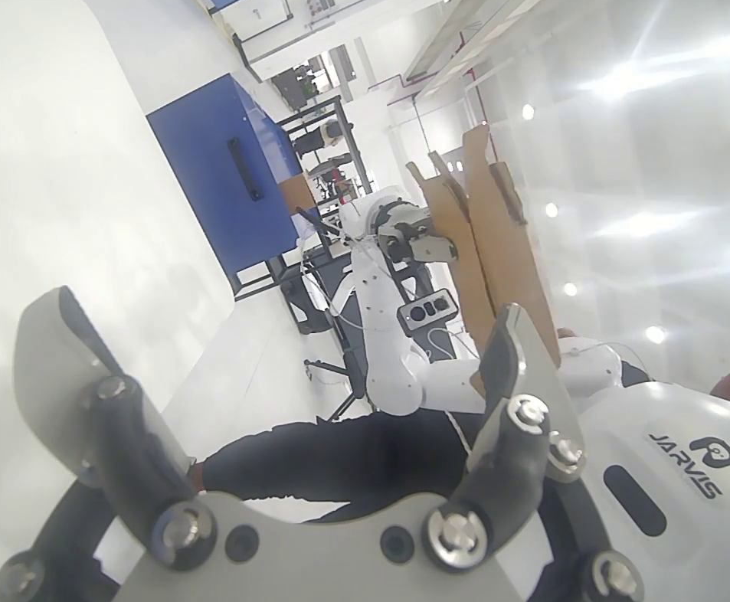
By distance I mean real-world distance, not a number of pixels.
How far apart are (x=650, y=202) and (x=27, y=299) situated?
269.80 inches

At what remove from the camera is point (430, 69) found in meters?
7.524

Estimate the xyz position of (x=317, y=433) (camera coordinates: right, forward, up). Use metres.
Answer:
(-0.134, 1.035, -0.376)

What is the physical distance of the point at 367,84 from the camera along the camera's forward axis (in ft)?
23.413

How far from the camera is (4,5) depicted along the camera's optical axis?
0.338 meters

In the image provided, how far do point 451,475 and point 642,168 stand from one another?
20.529 feet

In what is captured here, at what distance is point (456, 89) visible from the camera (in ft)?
24.664

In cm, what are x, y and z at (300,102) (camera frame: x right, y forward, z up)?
(-121.0, 671.8, 378.8)

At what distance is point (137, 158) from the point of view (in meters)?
0.532

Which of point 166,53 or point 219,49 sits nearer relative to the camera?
point 166,53

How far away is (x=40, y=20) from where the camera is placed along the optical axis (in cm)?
39.5

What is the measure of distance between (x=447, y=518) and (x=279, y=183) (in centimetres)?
85.0

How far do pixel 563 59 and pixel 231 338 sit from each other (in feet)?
22.159

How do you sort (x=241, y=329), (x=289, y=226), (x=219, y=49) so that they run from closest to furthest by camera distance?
(x=289, y=226), (x=241, y=329), (x=219, y=49)

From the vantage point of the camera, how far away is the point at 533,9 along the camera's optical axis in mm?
5937

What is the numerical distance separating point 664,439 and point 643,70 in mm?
6505

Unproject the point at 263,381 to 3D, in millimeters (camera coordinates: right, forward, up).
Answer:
(-678, 2401, -535)

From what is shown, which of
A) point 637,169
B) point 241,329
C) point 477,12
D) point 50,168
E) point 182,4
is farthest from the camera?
point 477,12

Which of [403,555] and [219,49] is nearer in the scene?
[403,555]

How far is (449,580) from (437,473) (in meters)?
0.898

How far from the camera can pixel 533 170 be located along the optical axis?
701.6cm

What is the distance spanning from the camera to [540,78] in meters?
6.274
